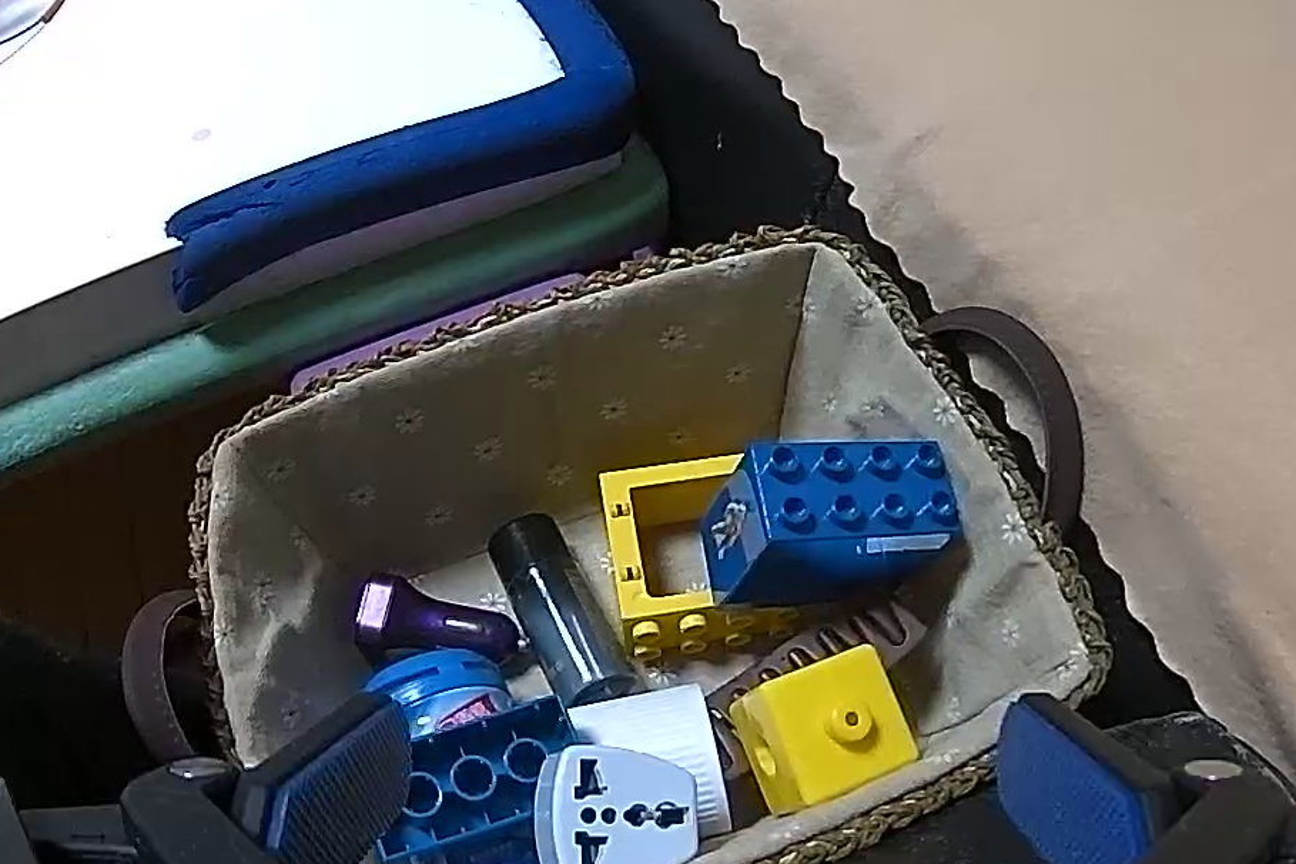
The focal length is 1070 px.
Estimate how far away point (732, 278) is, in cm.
34.4
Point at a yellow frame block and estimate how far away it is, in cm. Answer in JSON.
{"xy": [657, 532], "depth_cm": 38.0}
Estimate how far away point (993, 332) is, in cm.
30.3
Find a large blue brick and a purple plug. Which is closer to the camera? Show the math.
Large blue brick: pixel (836, 518), depth ≈ 29.3 cm
Purple plug: pixel (429, 625), depth ≈ 34.0 cm
Depths: 29.3 < 34.0
Answer: large blue brick
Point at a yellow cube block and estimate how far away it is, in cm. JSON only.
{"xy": [831, 727], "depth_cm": 27.0}
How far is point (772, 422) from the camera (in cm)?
39.3
